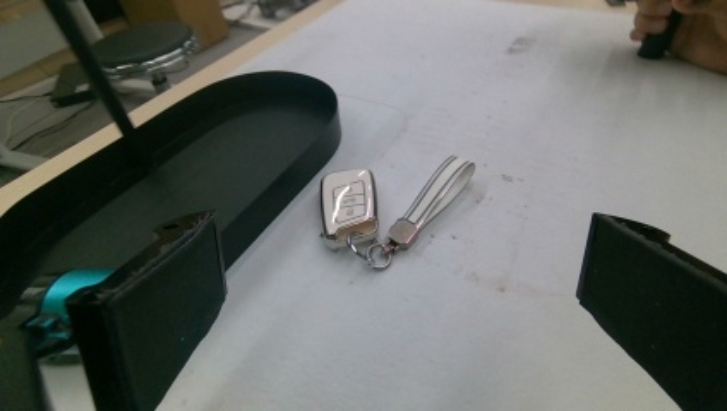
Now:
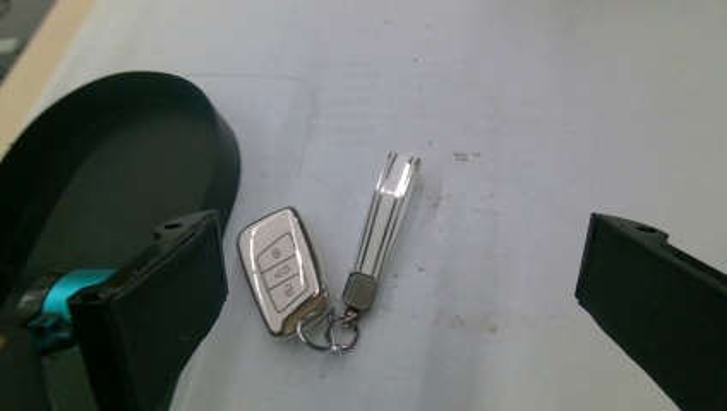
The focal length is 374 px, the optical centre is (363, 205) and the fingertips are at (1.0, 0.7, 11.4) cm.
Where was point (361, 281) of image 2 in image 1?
[405, 225]
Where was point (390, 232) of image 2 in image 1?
[437, 200]
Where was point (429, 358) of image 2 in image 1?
[442, 294]
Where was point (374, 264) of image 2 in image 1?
[418, 218]
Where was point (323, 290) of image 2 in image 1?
[375, 219]
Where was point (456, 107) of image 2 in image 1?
[512, 149]
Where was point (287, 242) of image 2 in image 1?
[359, 185]
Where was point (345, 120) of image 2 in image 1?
[424, 138]
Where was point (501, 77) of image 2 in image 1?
[553, 140]
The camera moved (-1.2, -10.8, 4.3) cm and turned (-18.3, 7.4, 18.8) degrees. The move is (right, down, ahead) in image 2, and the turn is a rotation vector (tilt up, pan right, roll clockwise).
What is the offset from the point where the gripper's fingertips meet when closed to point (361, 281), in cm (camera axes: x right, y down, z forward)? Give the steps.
In image 1: (405, 225)
Lens distortion: small
Corrected for the turn = (405, 225) rotated by (18.3, -7.4, -18.8) degrees = (342, 98)
Shift in y = 98 - 281 = -183 px
Pixels from centre = 98 - 205 = -107 px
Depth = (focal length · move down - pixels from centre · move ahead) / shift = (374 · (-10.8) - (-107) · 4.3) / (-183) = (-4039.2 - (-460.1)) / (-183) = -3579.1 / (-183) = 19.6 cm
Right of the camera = (x - centre x) · depth / focal length = (361 - 363) · 19.6 / 374 = -0.1 cm
Down from the camera = (y - centre y) · depth / focal length = (281 - 205) · 19.6 / 374 = 4.0 cm
From the fingertips = (right, down, depth) - fingertips = (-0.1, 4.0, 19.6) - (1.0, 0.7, 11.4) = (-1.1, 3.3, 8.2) cm
Between the fingers? no
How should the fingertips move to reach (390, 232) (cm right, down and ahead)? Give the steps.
In image 1: (437, 200)
Lens distortion: small
Corrected for the turn = (437, 200) rotated by (18.3, -7.4, -18.8) degrees = (365, 62)
Shift in y = 62 - 232 = -170 px
Pixels from centre = 62 - 205 = -143 px
Depth = (focal length · move down - pixels from centre · move ahead) / shift = (374 · (-10.8) - (-143) · 4.3) / (-170) = (-4039.2 - (-614.9)) / (-170) = -3424.3 / (-170) = 20.1 cm
Right of the camera = (x - centre x) · depth / focal length = (390 - 363) · 20.1 / 374 = 1.5 cm
Down from the camera = (y - centre y) · depth / focal length = (232 - 205) · 20.1 / 374 = 1.5 cm
From the fingertips = (right, down, depth) - fingertips = (1.5, 1.5, 20.1) - (1.0, 0.7, 11.4) = (0.5, 0.8, 8.7) cm
Between the fingers? no
